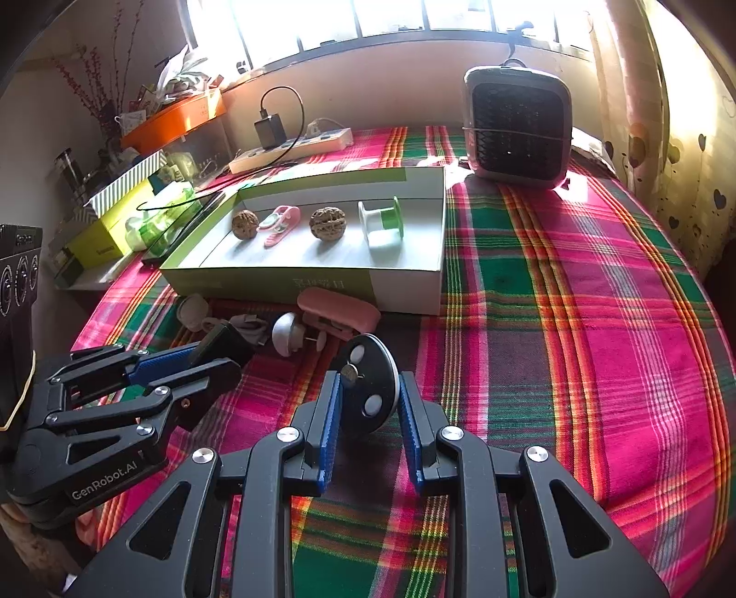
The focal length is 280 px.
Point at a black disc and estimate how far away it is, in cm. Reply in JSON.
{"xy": [368, 391], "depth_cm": 11.5}
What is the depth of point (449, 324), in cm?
16.1
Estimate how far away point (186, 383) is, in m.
0.117
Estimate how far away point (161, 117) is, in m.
0.370
